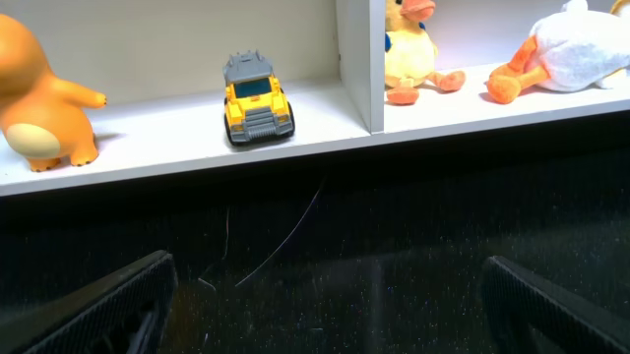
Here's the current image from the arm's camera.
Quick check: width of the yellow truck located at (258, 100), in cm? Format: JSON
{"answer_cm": 5.5}

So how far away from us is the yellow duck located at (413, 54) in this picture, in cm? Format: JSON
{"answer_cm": 34.1}

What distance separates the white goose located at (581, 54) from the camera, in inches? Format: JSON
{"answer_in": 11.5}

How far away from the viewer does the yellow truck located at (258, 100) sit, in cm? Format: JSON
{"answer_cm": 28.9}

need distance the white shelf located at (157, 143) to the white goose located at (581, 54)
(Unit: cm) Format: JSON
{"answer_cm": 41.7}

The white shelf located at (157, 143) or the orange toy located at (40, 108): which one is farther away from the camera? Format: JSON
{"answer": "white shelf"}

